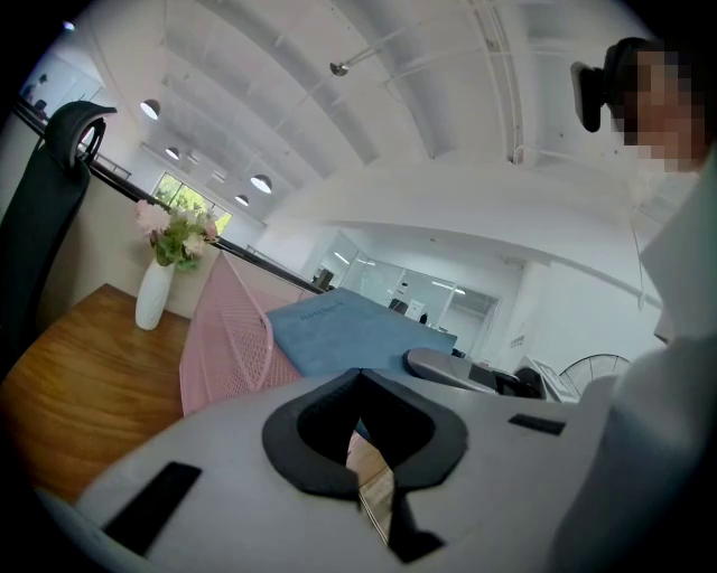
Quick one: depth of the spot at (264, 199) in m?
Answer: about 5.17 m
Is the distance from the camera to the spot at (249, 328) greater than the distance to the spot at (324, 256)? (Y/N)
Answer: N
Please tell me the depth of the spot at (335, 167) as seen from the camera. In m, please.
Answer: about 3.53 m
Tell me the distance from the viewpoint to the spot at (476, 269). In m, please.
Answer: about 3.01 m
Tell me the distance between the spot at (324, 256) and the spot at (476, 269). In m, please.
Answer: about 3.17 m
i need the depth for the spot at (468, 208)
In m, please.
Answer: about 1.55 m
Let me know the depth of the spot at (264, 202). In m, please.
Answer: about 5.24 m
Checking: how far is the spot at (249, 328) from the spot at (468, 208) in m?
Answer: about 2.10 m
